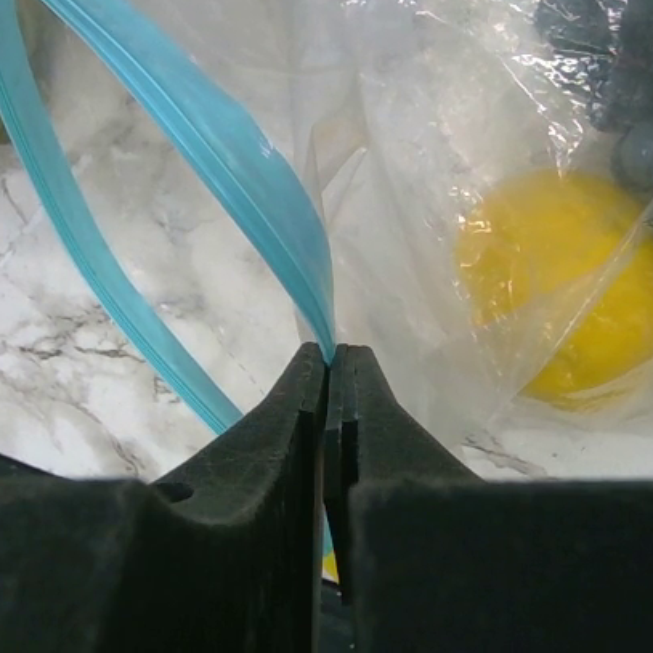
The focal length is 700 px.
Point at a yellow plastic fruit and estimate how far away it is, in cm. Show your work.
Location: (544, 231)
Endpoints: (510, 180), (647, 360)
Size in pixels = √((647 − 510)² + (360 − 180)²) = 226 px
True size ≈ 7.4 cm
Distance = focal length × true size / size in pixels = 700 × 7.4 / 226 = 22.9 cm
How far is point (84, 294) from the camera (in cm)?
34.3
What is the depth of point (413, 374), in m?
0.276
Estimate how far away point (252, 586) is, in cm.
5.2
